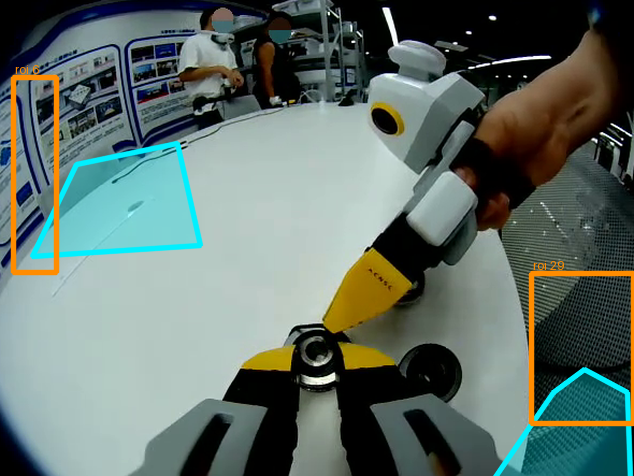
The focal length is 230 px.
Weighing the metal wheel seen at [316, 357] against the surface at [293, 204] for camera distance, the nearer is the metal wheel seen at [316, 357].
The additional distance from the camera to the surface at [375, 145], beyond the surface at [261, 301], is 311 mm.
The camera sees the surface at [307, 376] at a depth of 110 mm.
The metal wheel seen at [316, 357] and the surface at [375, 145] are 482 mm apart.
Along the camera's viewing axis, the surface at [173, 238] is 254 mm out.
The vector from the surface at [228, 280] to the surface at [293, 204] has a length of 136 mm.
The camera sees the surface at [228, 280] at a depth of 195 mm.
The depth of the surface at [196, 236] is 252 mm.
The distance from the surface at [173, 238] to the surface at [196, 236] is 38 mm.
